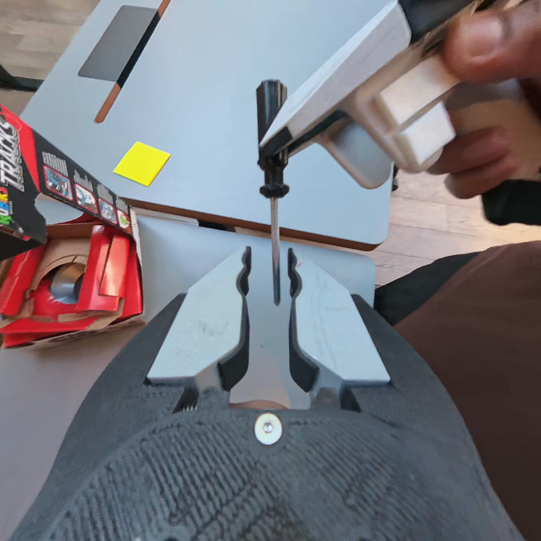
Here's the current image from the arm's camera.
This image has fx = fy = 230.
Calculate the distance from point [431, 177] to point [10, 514]. In cm, please.
176.1 centimetres
Can you tell how far point [231, 125] is from the camera? In cm, please.
45.6 centimetres
How far from the camera would you say point [10, 381] is? In cm, please.
35.2 centimetres
